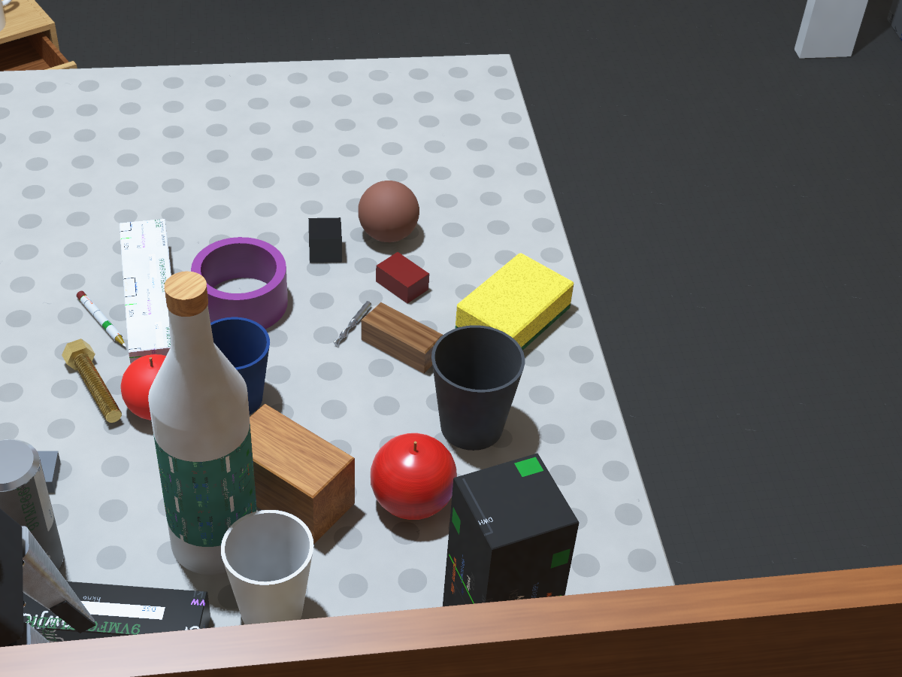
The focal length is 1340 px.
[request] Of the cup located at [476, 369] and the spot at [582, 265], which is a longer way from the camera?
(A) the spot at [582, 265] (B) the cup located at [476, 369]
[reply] (A) the spot at [582, 265]
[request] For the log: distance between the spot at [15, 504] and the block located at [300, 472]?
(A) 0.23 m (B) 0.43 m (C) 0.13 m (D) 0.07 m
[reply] (A) 0.23 m
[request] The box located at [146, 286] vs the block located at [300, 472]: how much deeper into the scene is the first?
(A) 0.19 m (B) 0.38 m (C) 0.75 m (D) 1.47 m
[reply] (A) 0.19 m
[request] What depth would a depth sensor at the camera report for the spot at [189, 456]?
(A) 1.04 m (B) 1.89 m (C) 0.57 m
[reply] (A) 1.04 m
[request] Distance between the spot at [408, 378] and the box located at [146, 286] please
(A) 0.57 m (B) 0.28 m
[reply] (B) 0.28 m
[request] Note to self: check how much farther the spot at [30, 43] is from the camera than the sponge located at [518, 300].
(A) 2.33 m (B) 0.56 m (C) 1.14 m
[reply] (C) 1.14 m
